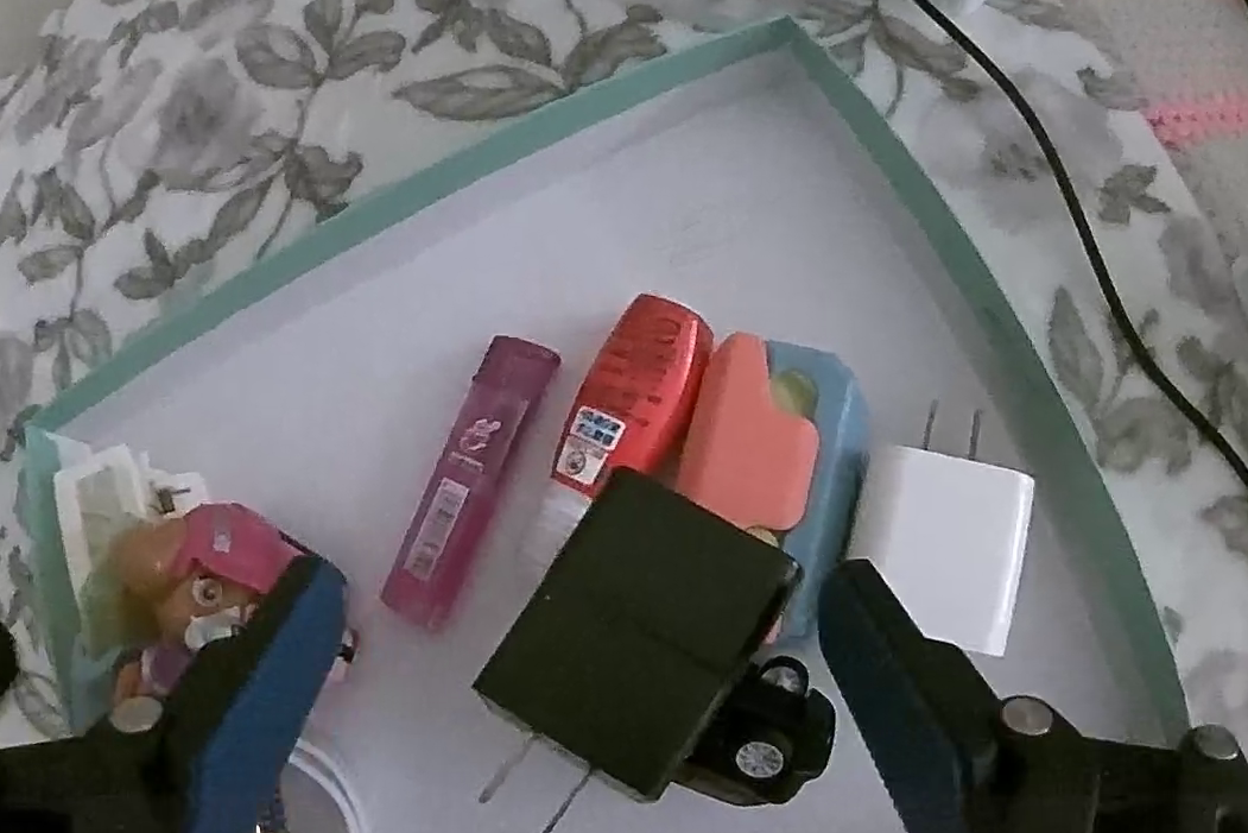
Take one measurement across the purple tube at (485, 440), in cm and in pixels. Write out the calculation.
Actual size: about 7.7 cm
Edge pixels: (409, 619), (528, 341)
Apparent size = sqrt((528 - 409)^2 + (619 - 341)^2) = 302 px
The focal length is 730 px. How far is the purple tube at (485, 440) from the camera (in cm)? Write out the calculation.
Depth = focal length * actual size / apparent size = 730 * 7.7 / 302 = 18.6 cm
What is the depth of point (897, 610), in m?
0.088
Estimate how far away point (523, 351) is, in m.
0.187
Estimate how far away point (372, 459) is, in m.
0.199
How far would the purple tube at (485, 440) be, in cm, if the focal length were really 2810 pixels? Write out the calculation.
Depth = focal length * actual size / apparent size = 2810 * 7.7 / 302 = 71.6 cm
